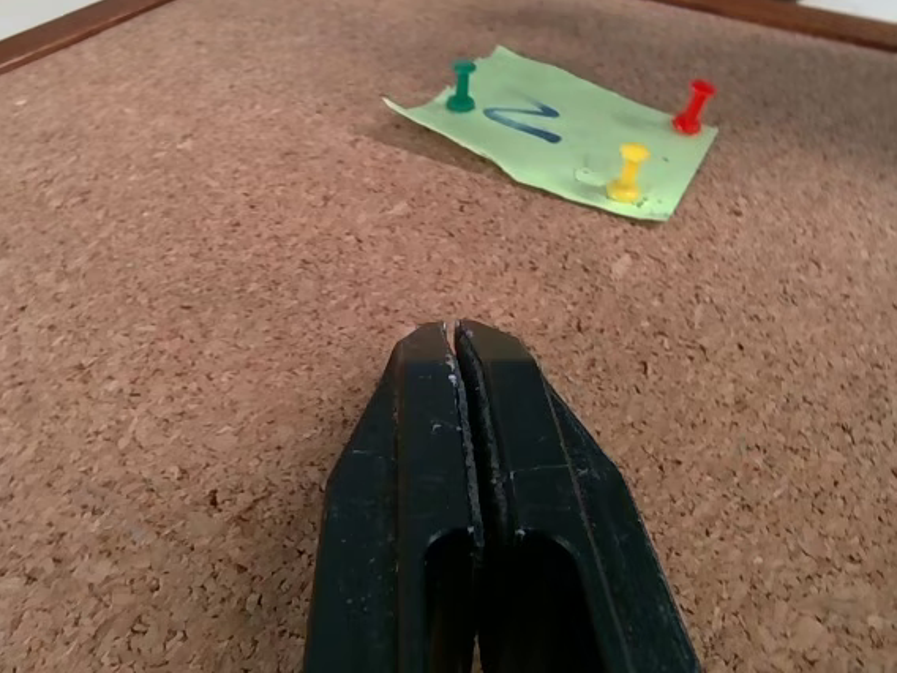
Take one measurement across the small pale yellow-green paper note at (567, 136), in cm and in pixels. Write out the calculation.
Actual size ≈ 7.2 cm
Edge pixels: (444, 89), (690, 183)
Size in pixels = √((690 − 444)² + (183 − 89)²) = 263 px
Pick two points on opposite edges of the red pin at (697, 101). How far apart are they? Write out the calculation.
Actual size ≈ 1.4 cm
Edge pixels: (682, 133), (707, 82)
Size in pixels = √((707 − 682)² + (133 − 82)²) = 57 px
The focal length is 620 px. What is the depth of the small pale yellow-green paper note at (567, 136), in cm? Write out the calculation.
Depth = focal length × actual size / size in pixels = 620 × 7.2 / 263 = 17.0 cm
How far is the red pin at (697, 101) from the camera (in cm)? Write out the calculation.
Depth = focal length × actual size / size in pixels = 620 × 1.4 / 57 = 15.2 cm
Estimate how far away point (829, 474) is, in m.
0.097
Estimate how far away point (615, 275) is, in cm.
12.7
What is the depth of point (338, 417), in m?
0.104
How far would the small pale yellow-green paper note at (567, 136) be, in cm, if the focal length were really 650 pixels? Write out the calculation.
Depth = focal length × actual size / size in pixels = 650 × 7.2 / 263 = 17.8 cm
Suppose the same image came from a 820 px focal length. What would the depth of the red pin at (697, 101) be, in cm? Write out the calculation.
Depth = focal length × actual size / size in pixels = 820 × 1.4 / 57 = 20.1 cm
